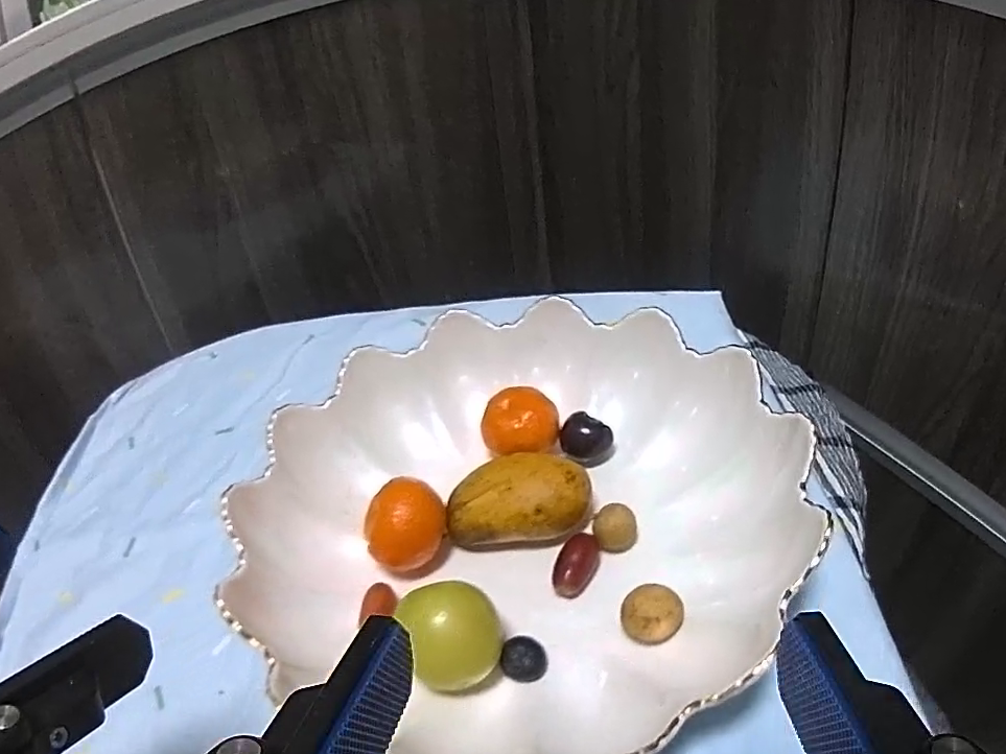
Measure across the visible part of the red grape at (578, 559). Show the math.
True size ≈ 3.3 cm
Opposite edges: (560, 596), (591, 536)
Size in the image = √((591 - 560)² + (596 - 536)²) = 68 px
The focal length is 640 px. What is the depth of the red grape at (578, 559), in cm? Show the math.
Distance = focal length · true size / size in the image = 640 · 3.3 / 68 = 31.1 cm
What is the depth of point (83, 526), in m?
0.35
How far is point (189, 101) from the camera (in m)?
0.41
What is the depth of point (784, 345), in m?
0.51
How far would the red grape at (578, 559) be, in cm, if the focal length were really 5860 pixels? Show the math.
Distance = focal length · true size / size in the image = 5860 · 3.3 / 68 = 284.4 cm
